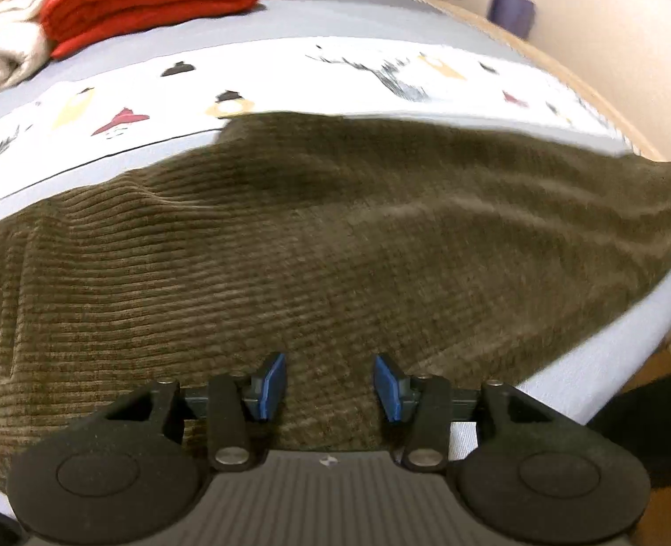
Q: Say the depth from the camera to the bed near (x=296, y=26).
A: Estimated at 563 millimetres.
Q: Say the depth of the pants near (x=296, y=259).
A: Estimated at 185 millimetres.
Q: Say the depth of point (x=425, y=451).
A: Estimated at 61 millimetres.
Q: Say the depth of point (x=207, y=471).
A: Estimated at 55 millimetres.
